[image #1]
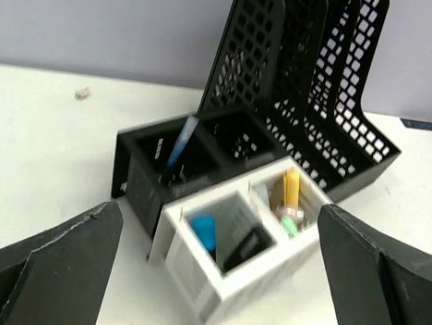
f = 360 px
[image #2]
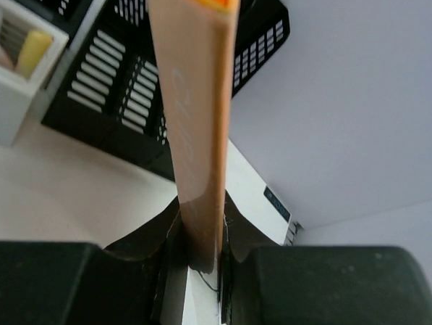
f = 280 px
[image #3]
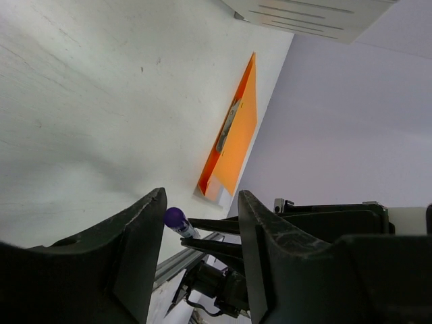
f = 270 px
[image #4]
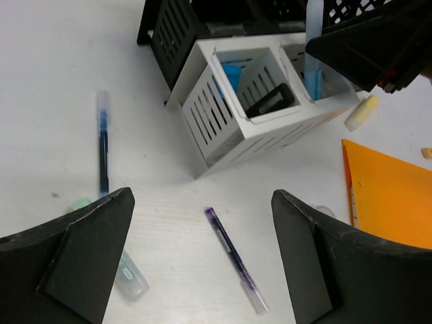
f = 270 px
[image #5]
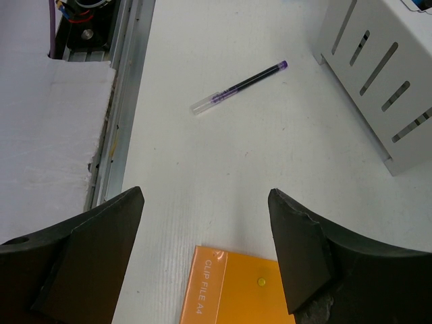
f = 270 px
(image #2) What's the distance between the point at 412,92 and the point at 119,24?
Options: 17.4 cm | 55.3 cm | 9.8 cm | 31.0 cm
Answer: 55.3 cm
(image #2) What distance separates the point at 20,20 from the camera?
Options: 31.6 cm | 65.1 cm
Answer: 31.6 cm
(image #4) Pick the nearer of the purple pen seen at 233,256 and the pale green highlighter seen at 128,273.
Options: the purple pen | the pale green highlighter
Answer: the pale green highlighter
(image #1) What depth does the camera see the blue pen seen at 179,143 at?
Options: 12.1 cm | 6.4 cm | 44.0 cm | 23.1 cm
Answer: 44.0 cm
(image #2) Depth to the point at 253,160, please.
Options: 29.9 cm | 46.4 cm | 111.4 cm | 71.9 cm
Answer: 71.9 cm
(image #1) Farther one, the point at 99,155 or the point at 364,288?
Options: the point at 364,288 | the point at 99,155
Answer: the point at 99,155
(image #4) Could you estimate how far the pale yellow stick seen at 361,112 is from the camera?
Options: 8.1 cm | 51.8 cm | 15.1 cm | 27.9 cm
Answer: 51.8 cm
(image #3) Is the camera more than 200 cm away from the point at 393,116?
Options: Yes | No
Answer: No
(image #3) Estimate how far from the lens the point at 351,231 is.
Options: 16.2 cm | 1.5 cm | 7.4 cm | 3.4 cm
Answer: 16.2 cm
